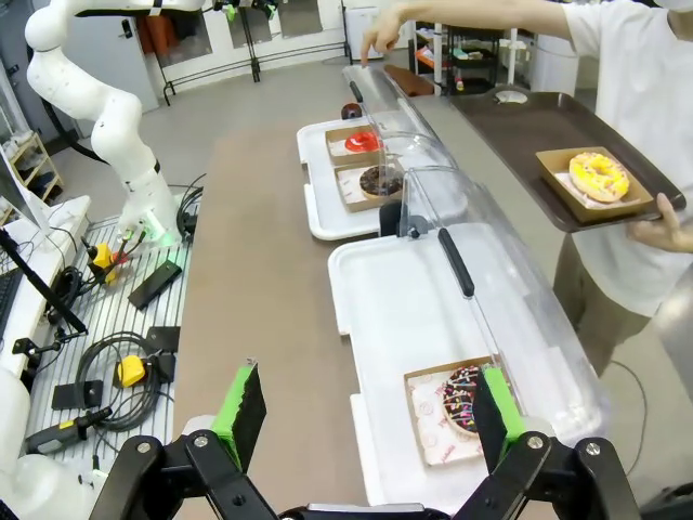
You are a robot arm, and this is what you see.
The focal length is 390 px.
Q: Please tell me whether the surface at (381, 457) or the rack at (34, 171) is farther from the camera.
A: rack at (34, 171)
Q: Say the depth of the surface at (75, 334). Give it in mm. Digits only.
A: 760
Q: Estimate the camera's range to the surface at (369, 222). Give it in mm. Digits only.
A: 729
